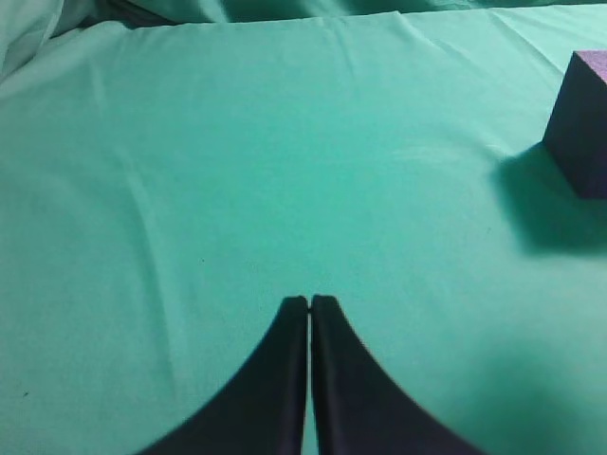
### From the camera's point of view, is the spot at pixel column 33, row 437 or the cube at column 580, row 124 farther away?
the cube at column 580, row 124

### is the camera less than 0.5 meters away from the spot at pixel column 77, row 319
yes

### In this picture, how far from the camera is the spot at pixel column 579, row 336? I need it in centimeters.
25.3 centimeters

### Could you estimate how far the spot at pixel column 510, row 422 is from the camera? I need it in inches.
8.7 inches

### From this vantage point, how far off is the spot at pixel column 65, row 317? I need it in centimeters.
28.6 centimeters

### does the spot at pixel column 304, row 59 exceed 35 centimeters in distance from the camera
yes

